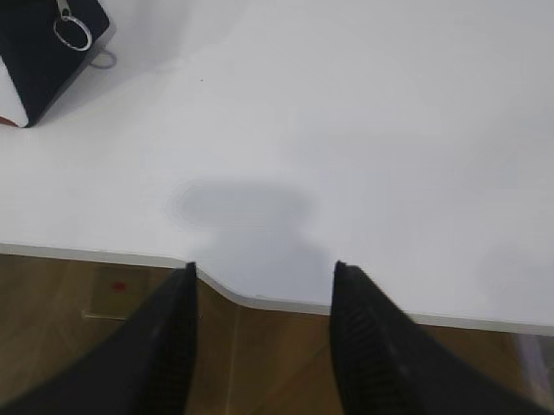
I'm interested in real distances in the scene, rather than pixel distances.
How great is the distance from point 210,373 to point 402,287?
787mm

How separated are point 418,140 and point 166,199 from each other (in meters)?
0.214

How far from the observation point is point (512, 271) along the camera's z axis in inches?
13.57

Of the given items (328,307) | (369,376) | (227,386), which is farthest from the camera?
(227,386)

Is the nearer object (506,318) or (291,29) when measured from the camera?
(506,318)

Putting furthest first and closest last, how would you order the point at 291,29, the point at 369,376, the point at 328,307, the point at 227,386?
the point at 227,386
the point at 291,29
the point at 328,307
the point at 369,376

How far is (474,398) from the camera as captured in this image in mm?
68

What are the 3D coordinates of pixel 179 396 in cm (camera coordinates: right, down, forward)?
(-2.0, 3.9, 10.1)

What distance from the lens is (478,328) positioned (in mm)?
332

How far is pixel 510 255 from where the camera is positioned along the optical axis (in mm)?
352

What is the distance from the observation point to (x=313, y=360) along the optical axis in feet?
3.447

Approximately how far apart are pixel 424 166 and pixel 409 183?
0.023m

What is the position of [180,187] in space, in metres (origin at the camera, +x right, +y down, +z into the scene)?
(-0.073, -0.015, 0.363)

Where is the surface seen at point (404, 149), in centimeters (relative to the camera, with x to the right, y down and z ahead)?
(10.6, -4.8, 40.1)

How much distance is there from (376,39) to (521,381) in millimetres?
869

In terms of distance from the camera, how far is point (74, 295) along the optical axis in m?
1.093

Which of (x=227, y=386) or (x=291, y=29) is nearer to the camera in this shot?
(x=291, y=29)

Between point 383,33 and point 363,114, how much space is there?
0.115 metres

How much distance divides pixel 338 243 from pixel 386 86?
174 millimetres

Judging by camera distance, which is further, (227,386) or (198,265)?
(227,386)

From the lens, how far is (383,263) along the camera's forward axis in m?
0.341

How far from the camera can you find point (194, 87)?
1.385ft

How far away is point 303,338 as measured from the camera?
3.535ft
